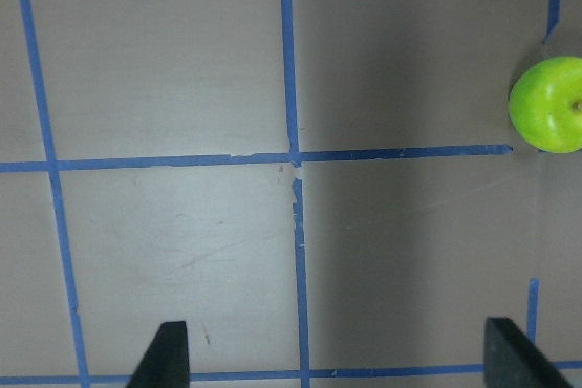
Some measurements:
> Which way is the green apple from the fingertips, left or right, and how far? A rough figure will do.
21 cm right.
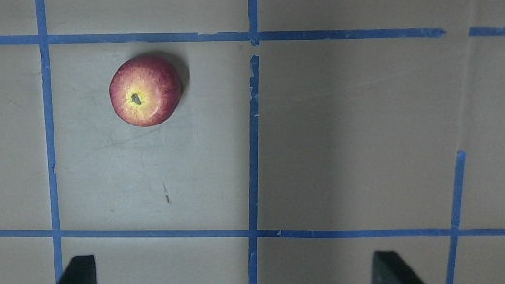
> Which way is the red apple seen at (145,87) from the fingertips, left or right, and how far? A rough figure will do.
7 cm left.
